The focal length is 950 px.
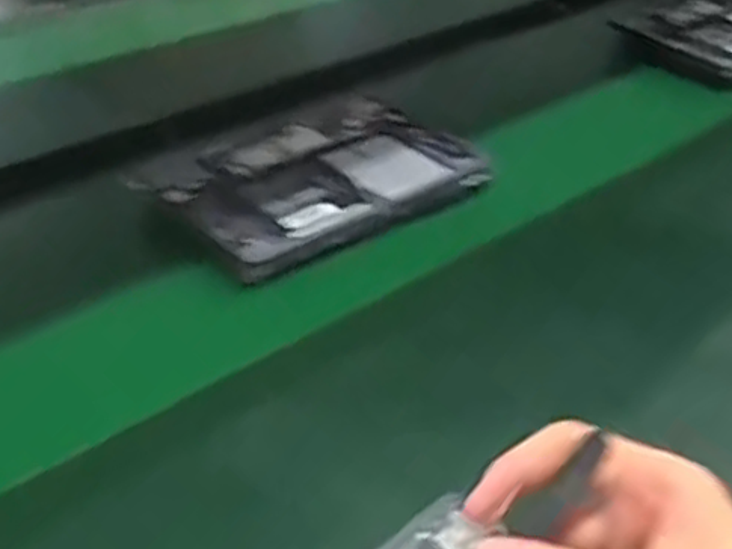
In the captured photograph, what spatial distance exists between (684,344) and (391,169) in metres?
0.276

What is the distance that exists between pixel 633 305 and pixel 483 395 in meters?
0.162

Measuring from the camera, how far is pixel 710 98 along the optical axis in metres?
1.024

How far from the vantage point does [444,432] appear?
0.599 m

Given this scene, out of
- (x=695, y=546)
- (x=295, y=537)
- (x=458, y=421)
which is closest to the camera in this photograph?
(x=695, y=546)

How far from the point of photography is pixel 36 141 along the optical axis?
1.173 m

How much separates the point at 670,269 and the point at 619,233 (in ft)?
0.161

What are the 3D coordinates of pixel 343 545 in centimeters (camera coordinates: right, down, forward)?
(-1.2, 15.0, 53.3)

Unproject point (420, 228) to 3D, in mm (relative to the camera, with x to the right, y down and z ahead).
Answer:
(43, -36, 745)

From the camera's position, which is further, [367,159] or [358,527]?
[367,159]

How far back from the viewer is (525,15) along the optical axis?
1213 millimetres

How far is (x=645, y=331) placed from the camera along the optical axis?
694mm

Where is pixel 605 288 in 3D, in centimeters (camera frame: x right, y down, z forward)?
(18.2, 1.1, 71.8)

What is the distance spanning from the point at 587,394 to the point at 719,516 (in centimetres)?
34.4

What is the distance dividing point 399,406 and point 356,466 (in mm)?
53

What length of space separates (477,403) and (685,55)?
602 mm

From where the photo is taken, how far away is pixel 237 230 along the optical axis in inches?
27.81

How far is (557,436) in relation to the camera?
0.325 meters

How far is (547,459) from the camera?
320mm

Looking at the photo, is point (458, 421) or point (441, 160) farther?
point (441, 160)

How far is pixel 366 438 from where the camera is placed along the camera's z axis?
1.900ft

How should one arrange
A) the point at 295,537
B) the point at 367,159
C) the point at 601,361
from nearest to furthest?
1. the point at 295,537
2. the point at 601,361
3. the point at 367,159

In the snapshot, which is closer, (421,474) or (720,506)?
(720,506)
